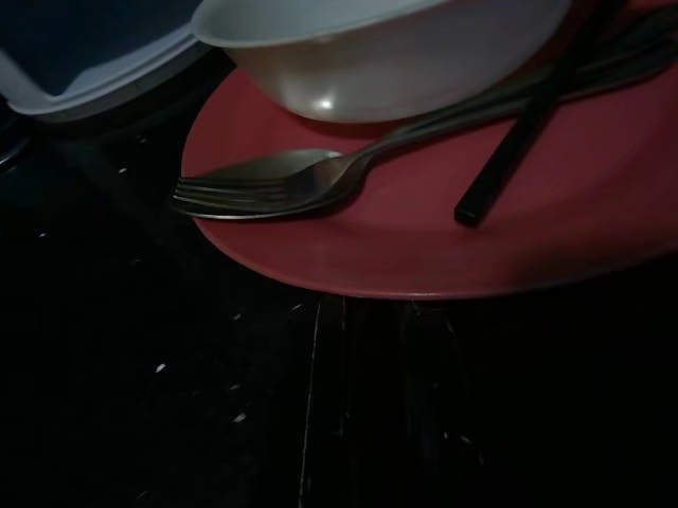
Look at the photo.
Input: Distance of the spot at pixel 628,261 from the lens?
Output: 8.5 centimeters
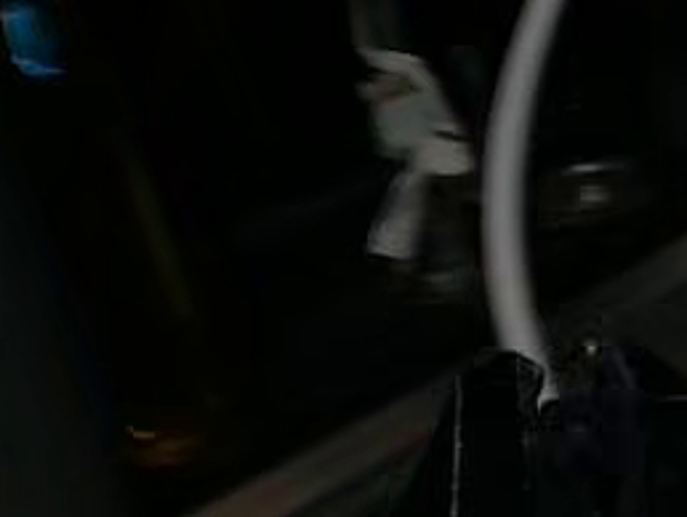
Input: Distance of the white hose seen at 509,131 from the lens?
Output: 40.5 centimeters
